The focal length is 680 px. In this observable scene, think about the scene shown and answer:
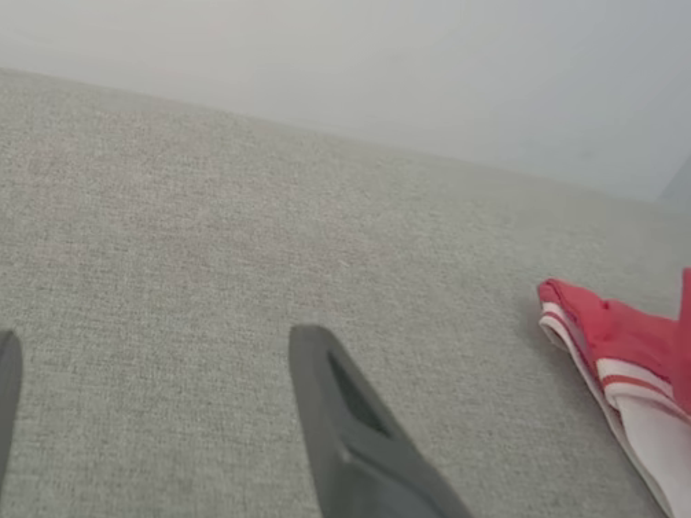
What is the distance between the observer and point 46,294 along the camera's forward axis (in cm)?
21.8

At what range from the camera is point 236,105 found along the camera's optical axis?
63.0 centimetres

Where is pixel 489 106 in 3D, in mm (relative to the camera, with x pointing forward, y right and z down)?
(697, 134, -148)

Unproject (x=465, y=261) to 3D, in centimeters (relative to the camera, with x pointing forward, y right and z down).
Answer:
(33.0, 5.2, 0.0)

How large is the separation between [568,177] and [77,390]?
0.663m

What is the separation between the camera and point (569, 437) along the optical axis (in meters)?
0.261

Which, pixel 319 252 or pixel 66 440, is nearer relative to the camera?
pixel 66 440

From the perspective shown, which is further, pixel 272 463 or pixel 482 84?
pixel 482 84

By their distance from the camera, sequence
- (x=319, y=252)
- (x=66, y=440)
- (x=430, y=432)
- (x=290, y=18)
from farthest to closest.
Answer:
(x=290, y=18), (x=319, y=252), (x=430, y=432), (x=66, y=440)

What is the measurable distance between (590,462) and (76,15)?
0.506 metres

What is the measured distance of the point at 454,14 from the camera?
630 millimetres

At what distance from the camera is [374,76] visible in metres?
0.647

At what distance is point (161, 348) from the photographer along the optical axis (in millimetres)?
218

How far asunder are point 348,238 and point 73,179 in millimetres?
126

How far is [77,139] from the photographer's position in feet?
1.019

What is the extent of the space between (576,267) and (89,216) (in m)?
0.233

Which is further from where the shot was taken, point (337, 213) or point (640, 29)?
point (640, 29)

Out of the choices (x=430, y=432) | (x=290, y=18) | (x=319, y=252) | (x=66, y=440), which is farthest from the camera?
(x=290, y=18)

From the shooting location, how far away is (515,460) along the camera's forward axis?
242mm

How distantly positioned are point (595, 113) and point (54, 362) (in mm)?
648

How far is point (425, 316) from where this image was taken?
284 millimetres

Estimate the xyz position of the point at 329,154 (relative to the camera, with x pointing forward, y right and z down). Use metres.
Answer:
(0.385, -0.010, -0.059)

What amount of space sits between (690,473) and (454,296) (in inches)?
3.89
